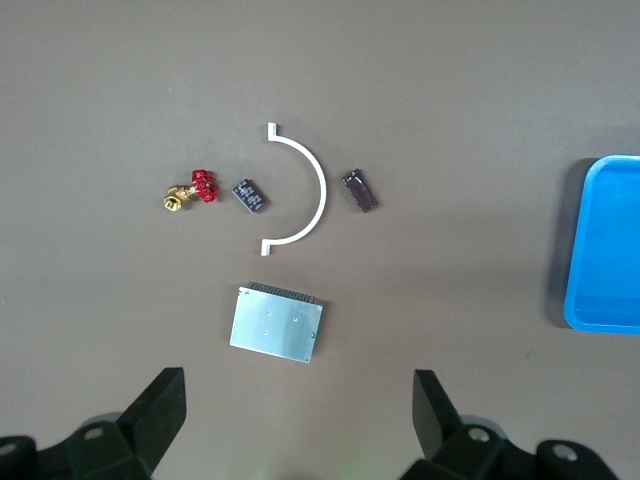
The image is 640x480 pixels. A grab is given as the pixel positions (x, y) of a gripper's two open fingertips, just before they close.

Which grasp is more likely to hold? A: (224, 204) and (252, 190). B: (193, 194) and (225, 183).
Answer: B

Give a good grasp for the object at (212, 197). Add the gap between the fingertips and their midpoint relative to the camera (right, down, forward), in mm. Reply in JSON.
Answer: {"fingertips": [[198, 162], [219, 206]], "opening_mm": 73, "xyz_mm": [-174, -90, 590]}

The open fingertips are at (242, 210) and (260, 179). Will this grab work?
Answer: Yes

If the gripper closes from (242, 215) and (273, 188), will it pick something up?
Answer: Yes

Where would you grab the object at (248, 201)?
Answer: [[240, 205], [262, 185]]

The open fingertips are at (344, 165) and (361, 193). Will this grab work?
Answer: No

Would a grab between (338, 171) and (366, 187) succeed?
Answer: No

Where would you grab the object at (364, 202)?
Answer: [[346, 199], [372, 182]]

